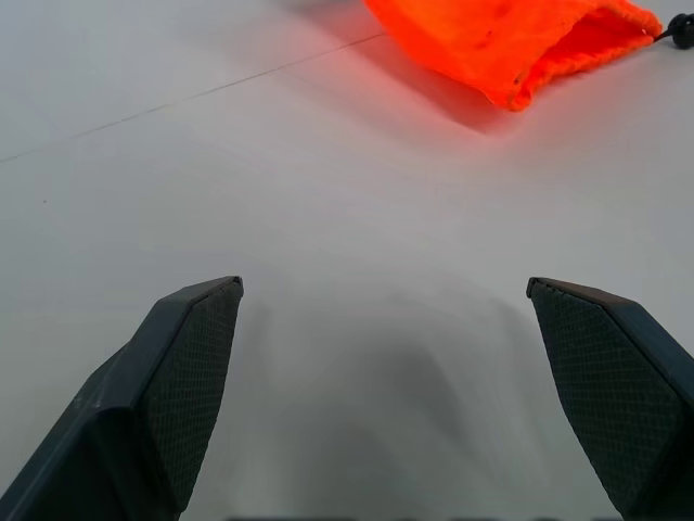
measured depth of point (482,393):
0.112 m.
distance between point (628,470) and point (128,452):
0.075 m.
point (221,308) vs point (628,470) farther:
Point (221,308).
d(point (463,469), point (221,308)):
0.069 m.
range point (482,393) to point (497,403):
0.004 m.
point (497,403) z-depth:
0.110 m.
